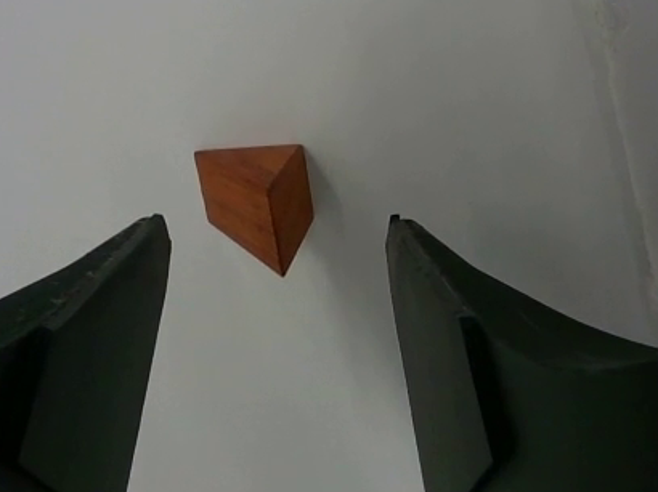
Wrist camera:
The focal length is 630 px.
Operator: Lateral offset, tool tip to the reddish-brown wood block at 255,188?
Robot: Left: 0.7cm.
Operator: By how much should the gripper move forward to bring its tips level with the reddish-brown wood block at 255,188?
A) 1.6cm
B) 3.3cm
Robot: B
